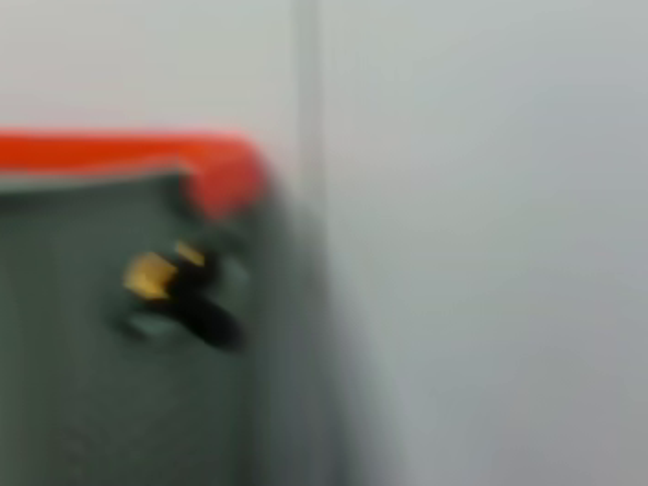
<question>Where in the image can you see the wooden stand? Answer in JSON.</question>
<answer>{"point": null}</answer>
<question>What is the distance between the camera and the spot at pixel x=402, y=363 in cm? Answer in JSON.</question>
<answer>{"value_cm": 56.0}</answer>
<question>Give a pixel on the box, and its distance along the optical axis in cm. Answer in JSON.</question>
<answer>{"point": [6, 389], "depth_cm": 38.5}</answer>
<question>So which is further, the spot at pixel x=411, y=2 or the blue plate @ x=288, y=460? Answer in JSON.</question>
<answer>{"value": null}</answer>
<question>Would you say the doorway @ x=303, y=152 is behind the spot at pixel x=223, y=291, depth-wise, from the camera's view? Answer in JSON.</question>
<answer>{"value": null}</answer>
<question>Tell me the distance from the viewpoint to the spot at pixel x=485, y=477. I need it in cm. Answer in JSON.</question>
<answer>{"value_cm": 54.5}</answer>
